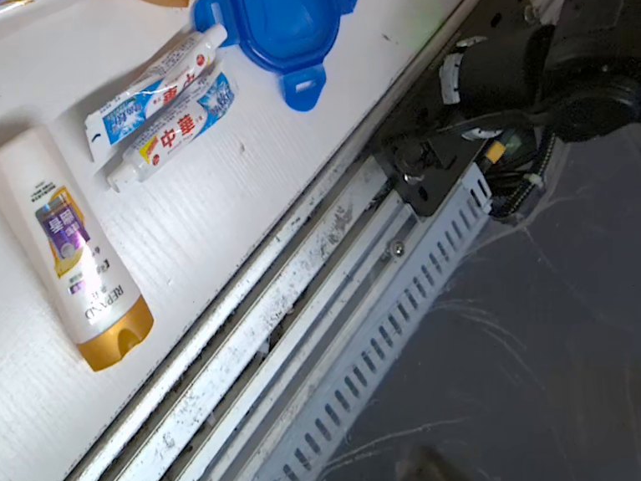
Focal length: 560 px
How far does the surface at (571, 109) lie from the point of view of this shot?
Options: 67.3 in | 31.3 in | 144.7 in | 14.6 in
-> 14.6 in
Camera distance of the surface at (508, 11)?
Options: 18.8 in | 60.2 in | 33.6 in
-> 18.8 in
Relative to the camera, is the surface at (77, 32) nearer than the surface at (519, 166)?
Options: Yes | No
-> Yes
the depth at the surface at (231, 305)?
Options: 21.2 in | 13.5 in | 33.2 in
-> 13.5 in
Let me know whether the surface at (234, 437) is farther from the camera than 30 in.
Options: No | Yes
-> No
